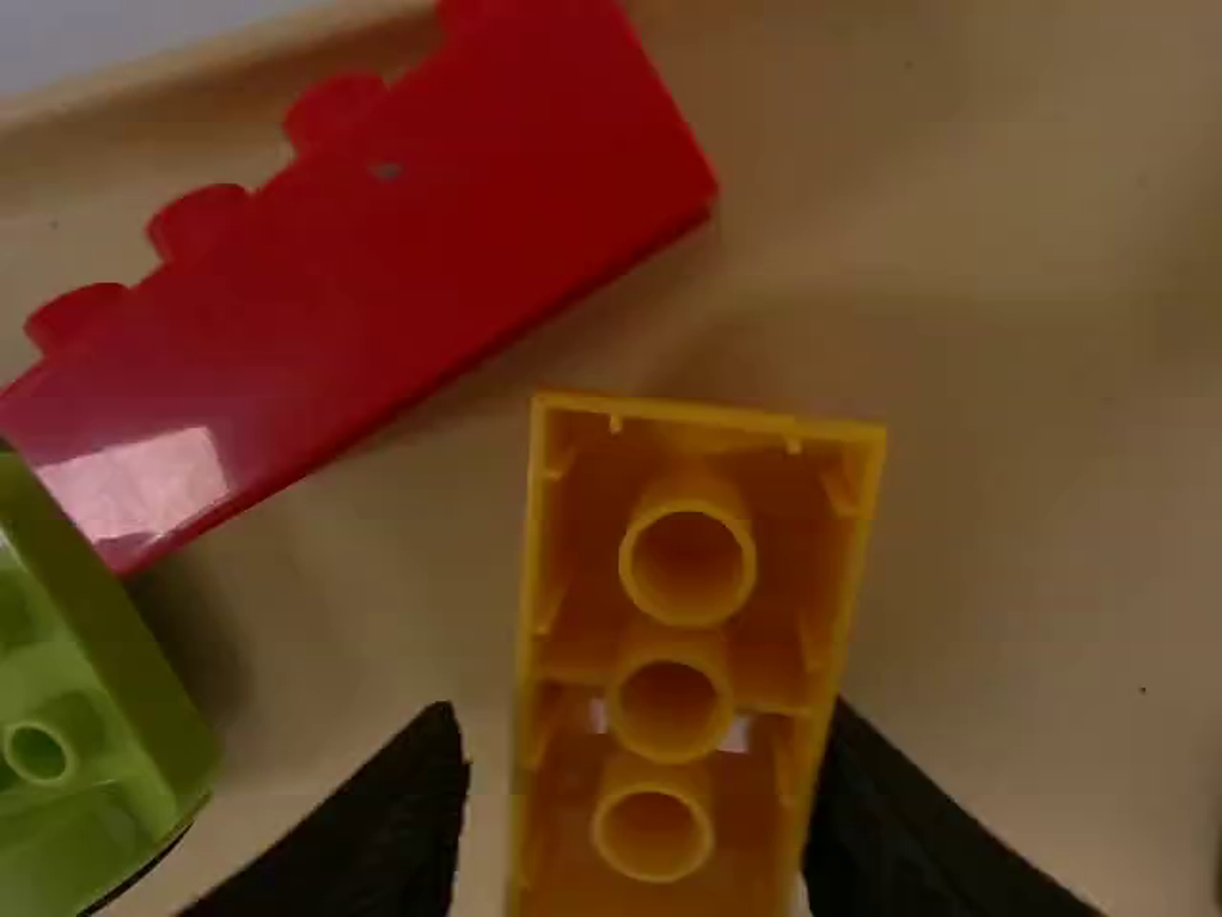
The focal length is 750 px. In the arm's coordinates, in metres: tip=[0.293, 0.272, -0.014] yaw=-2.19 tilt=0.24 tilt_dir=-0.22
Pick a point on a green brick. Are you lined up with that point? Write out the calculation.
Green brick: pixel (96, 707)
Going straight down, the gripper lands at: (631, 736)
Gap right in the image ≈ -0.063 m
Gap up in the image ≈ 0.007 m
Image right, in the arm's axes = (cos(yaw), sin(yaw)) = (cos(-2.19), sin(-2.19)) = (-0.580, -0.814)
Image up, in the arm's axes = (-sin(yaw), cos(yaw)) = (0.814, -0.580)
Move = gap right * image right + gap up * image up = -0.063 * (-0.580, -0.814) + 0.007 * (0.814, -0.580) = (0.042, 0.047) m
New position = tip + move = (0.293, 0.272) + (0.042, 0.047) = (0.335, 0.319) m
Length of the move = sqrt(0.042^2 + 0.047^2) = 0.063 m
Lined up (within 0.02 m)? 0.063 >= 0.02, so no
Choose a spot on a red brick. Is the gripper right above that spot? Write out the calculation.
Red brick: pixel (442, 230)
Going straight down, the gripper lands at: (631, 736)
Gap right in the image ≈ -0.013 m
Gap up in the image ≈ 0.060 m
Image right, in the arm's axes = (cos(yaw), sin(yaw)) = (cos(-2.19), sin(-2.19)) = (-0.580, -0.814)
Image up, in the arm's axes = (-sin(yaw), cos(yaw)) = (0.814, -0.580)
Move = gap right * image right + gap up * image up = -0.013 * (-0.580, -0.814) + 0.060 * (0.814, -0.580) = (0.056, -0.024) m
New position = tip + move = (0.293, 0.272) + (0.056, -0.024) = (0.349, 0.248) m
Length of the move = sqrt(0.056^2 + (-0.024)^2) = 0.061 m
Lined up (within 0.02 m)? 0.061 >= 0.02, so no
